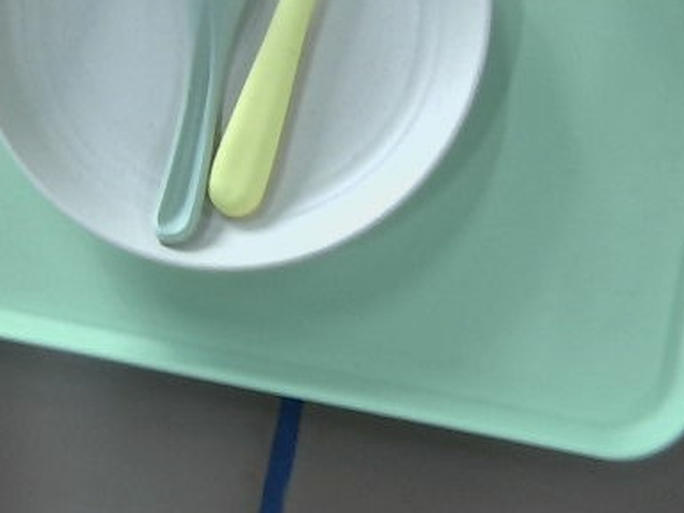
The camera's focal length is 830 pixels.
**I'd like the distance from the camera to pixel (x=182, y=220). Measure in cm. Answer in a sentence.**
The distance from the camera to pixel (x=182, y=220) is 32.8 centimeters.

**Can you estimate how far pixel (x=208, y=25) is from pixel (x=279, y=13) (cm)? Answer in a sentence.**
A straight line from pixel (x=279, y=13) to pixel (x=208, y=25) would be 2.9 centimeters long.

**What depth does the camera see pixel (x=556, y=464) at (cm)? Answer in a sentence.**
The estimated depth of pixel (x=556, y=464) from the camera is 32.8 centimeters.

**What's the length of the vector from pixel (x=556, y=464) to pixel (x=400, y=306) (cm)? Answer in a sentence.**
From pixel (x=556, y=464) to pixel (x=400, y=306) it is 8.9 centimeters.

